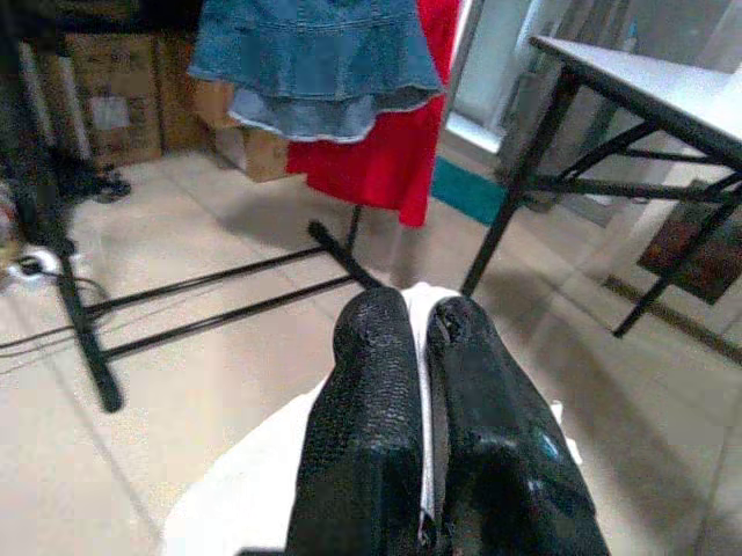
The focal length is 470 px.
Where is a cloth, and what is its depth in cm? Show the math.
Location: (318, 66)
Opposite edges: (189, 71), (435, 71)
Span in pixels = 435 - 189 = 246 px
True span ~ 42.4 cm
Distance from the camera = focal length * true span / span in pixels = 470 * 42.4 / 246 = 81.0 cm
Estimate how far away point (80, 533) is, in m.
0.698
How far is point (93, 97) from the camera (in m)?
1.207
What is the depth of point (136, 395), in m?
0.847
